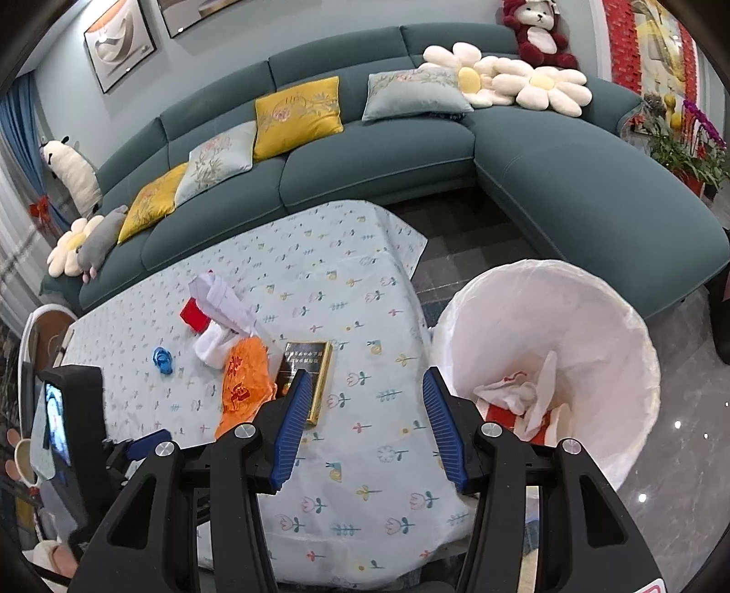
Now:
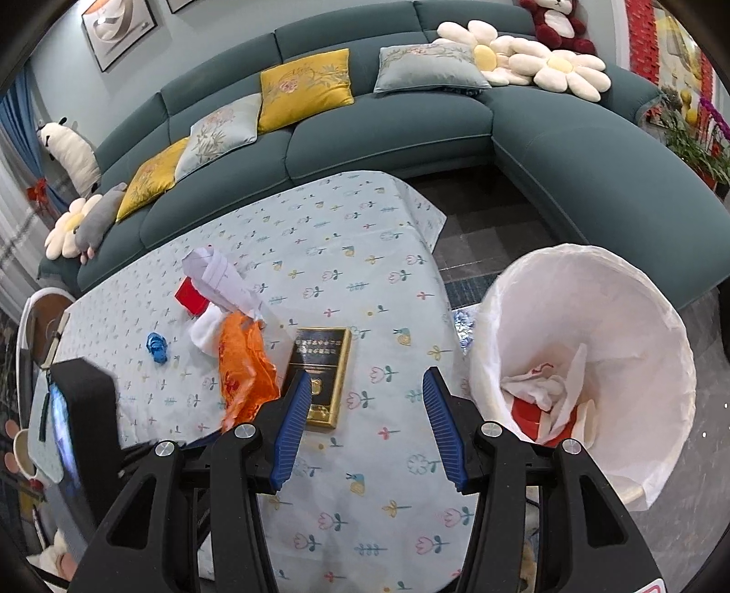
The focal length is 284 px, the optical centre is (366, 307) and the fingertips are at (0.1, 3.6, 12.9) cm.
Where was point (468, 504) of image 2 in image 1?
[431, 489]
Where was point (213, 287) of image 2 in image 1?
[215, 307]
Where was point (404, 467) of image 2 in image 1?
[375, 456]
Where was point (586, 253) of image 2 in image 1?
[544, 267]
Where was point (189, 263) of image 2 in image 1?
[194, 286]
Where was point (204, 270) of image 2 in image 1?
[207, 292]
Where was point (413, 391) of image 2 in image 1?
[382, 392]
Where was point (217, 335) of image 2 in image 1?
[220, 349]
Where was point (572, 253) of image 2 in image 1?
[531, 267]
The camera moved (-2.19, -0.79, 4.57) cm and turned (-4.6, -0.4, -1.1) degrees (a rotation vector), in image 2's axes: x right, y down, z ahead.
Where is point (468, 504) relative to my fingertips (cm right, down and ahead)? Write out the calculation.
Match in image 1: (431, 489)
Lens distortion: too large to triangulate
Depth by eye ~ 15.9 cm
Right of the camera ~ 7.4 cm
Down from the camera ~ 14.3 cm
Offset = (right, down, depth) - fingertips = (7.4, 14.3, 15.9) - (0.1, 3.6, 12.9) = (7.3, 10.7, 3.0) cm
Would the fingertips close on that exact spot? no
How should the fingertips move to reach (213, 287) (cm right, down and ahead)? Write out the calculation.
Match in image 1: (215, 307)
Lens distortion: too large to triangulate
Depth by eye ~ 22.4 cm
Right of the camera ~ -13.5 cm
Down from the camera ~ -1.7 cm
Offset = (right, down, depth) - fingertips = (-13.5, -1.7, 22.4) - (0.1, 3.6, 12.9) = (-13.6, -5.3, 9.5) cm
Would the fingertips close on that exact spot? no
